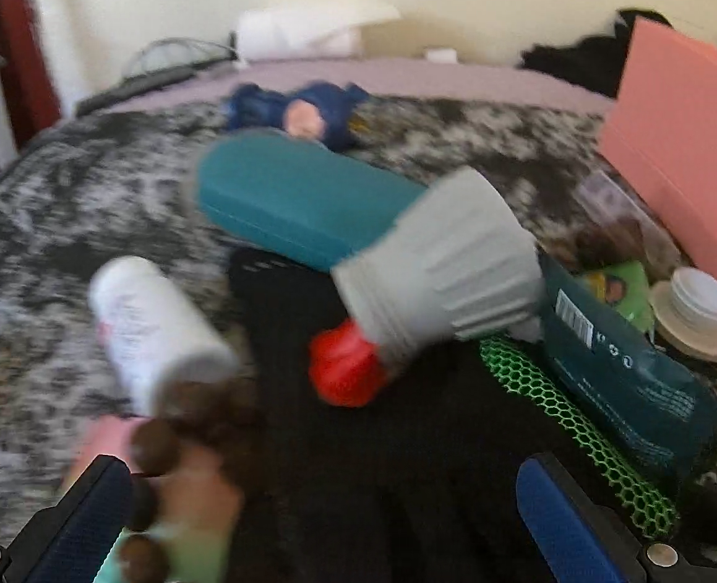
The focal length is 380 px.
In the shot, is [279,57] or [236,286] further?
[279,57]

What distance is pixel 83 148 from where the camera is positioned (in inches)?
12.66

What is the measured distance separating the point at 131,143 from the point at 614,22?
656mm

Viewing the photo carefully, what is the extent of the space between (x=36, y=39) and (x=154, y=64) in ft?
0.860

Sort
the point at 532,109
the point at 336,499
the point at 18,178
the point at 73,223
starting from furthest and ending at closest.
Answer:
1. the point at 532,109
2. the point at 18,178
3. the point at 73,223
4. the point at 336,499

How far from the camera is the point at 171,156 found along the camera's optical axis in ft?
0.973

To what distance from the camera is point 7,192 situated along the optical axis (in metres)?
0.280

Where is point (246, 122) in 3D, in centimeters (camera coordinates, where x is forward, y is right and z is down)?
(28.2, -7.7, -12.1)

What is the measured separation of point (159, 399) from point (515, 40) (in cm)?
62.7

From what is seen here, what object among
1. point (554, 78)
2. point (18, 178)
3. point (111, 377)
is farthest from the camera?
point (554, 78)

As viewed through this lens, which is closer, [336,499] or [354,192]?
[336,499]

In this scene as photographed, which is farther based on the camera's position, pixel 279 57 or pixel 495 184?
pixel 279 57

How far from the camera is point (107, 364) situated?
0.168 m

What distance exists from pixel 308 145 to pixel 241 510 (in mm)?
168

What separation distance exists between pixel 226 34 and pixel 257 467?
0.619 metres

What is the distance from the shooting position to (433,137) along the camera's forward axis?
1.068 ft

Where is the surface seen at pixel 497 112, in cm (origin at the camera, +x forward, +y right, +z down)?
(37.0, 13.4, -17.1)

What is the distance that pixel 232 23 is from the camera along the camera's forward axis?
1.721ft

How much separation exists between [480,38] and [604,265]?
1.576 ft

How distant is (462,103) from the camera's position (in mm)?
380

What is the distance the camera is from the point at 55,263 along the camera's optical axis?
215 millimetres

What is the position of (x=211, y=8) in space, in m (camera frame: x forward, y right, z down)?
(0.508, -0.204, -0.422)

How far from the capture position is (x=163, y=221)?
9.47 inches
